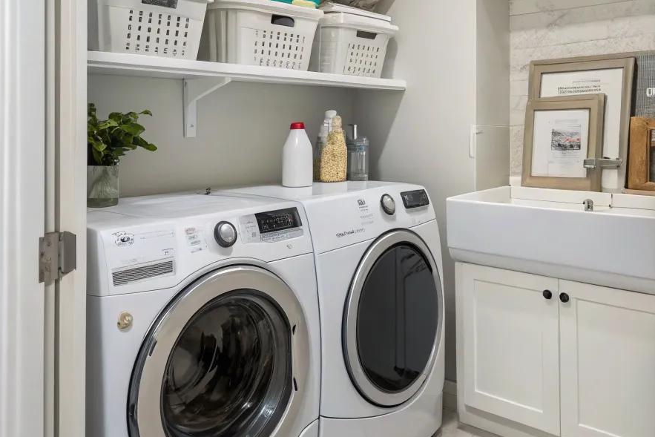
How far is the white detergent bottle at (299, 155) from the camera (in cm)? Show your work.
Endpoints: (297, 121), (297, 188)
Actual size: about 24.9 cm
Size in the image = 188 - 121 = 67 px
Focal length: about 650 px
Distance = focal length * actual size / size in the image = 650 * 24.9 / 67 = 241.6 cm
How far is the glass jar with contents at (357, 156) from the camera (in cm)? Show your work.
Endpoints: (356, 124), (357, 181)
Actual size: about 24.4 cm
Size in the image = sqrt((357 - 356)^2 + (181 - 124)^2) = 57 px
Distance = focal length * actual size / size in the image = 650 * 24.4 / 57 = 278.2 cm
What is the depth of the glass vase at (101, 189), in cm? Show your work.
Endpoints: (103, 165), (103, 207)
Actual size: about 12.3 cm
Size in the image = 207 - 165 = 42 px
Distance = focal length * actual size / size in the image = 650 * 12.3 / 42 = 190.4 cm
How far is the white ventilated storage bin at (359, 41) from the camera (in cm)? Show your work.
Endpoints: (315, 35), (387, 52)
Actual size: about 30.3 cm
Size in the image = sqrt((387 - 315)^2 + (52 - 35)^2) = 74 px
Distance = focal length * actual size / size in the image = 650 * 30.3 / 74 = 266.1 cm
